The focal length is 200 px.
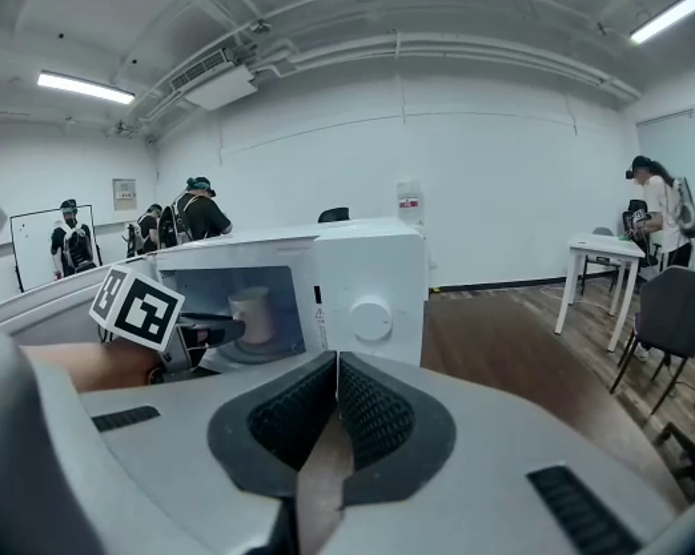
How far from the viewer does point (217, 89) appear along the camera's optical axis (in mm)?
1582

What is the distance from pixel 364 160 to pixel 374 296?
2.344 m

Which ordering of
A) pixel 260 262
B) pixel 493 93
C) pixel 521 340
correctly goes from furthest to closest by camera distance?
pixel 493 93 > pixel 521 340 > pixel 260 262

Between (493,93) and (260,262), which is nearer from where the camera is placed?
(260,262)

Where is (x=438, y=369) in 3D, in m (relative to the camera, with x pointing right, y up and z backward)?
(0.165, -0.169, -0.337)

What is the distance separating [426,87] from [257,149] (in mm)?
2302

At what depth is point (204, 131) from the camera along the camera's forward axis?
7.525ft

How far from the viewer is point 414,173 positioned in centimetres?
201.4

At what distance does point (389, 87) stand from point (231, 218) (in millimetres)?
2787

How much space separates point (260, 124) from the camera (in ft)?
7.050

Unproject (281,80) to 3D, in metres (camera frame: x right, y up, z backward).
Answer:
(-0.887, 2.631, -1.895)

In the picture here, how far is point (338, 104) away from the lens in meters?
1.917

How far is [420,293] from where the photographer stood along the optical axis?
171 mm

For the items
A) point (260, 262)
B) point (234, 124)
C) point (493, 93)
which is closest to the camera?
point (260, 262)

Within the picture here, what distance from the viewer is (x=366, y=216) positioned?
2.269m

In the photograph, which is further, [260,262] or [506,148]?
[506,148]

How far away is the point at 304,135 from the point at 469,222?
88.94 inches

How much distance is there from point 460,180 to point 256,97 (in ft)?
9.609

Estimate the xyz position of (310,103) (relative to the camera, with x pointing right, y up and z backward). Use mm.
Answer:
(-454, 2172, -1961)

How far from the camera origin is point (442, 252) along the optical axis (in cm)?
222.0

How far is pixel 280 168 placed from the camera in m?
2.293

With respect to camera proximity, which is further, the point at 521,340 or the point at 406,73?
the point at 406,73

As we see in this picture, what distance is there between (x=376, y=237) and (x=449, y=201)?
7.631ft
